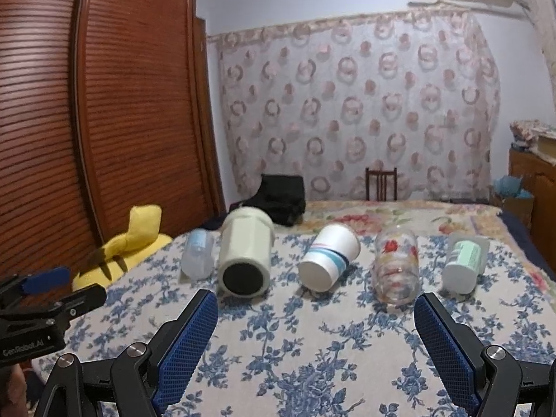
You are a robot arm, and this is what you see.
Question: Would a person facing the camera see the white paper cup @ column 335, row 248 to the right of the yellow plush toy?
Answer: No.

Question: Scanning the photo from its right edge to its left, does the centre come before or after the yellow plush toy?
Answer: Before.

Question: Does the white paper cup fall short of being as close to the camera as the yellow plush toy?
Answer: No.

